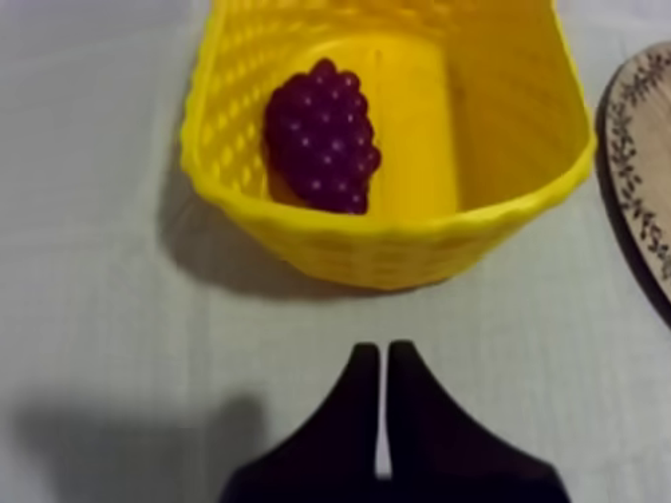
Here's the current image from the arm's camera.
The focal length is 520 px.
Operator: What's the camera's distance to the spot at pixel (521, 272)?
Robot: 12.4 in
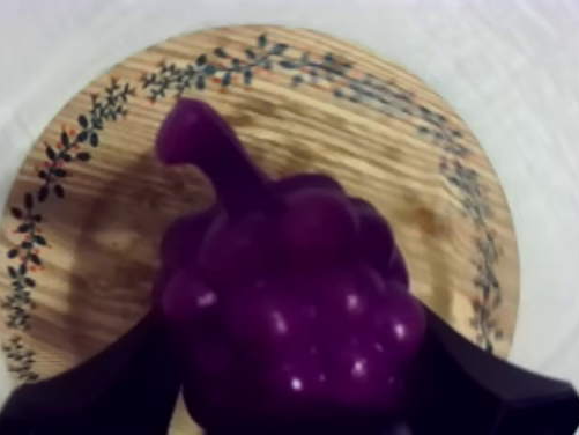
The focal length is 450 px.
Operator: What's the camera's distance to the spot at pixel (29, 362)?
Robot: 9.0 in
